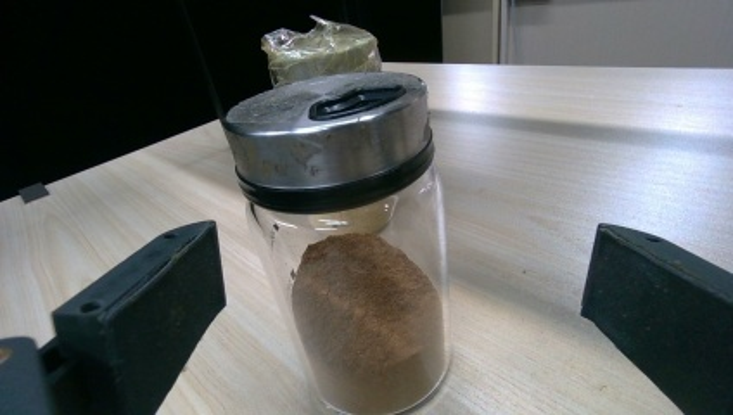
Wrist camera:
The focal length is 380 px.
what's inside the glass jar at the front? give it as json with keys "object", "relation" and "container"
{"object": "brown powder", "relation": "in", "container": "glass jar"}
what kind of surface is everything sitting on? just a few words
a light wood-grain table
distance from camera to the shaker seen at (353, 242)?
~9.5 centimetres
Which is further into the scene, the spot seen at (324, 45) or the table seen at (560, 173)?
The table
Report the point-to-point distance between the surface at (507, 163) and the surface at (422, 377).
~19.5 centimetres
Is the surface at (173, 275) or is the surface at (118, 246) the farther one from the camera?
The surface at (118, 246)
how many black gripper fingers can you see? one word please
two
